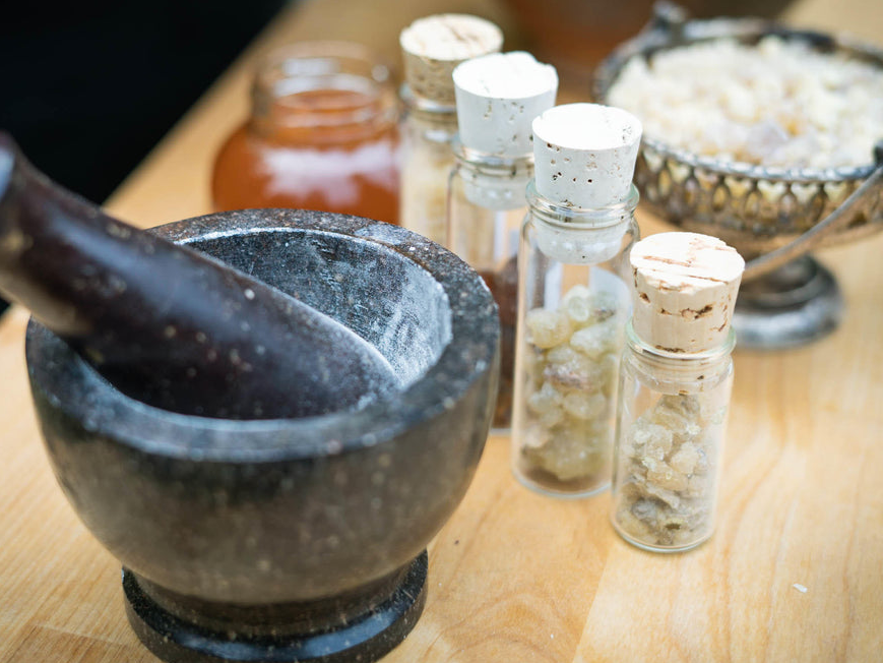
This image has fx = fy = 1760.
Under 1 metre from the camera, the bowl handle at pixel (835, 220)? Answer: Yep.
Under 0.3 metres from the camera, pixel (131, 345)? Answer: Nope.
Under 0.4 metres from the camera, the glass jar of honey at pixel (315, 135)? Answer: Nope.
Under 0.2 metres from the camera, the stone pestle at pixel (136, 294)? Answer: Nope.
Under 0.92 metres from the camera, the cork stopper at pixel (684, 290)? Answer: Yep.
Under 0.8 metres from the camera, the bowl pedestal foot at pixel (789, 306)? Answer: Yep.
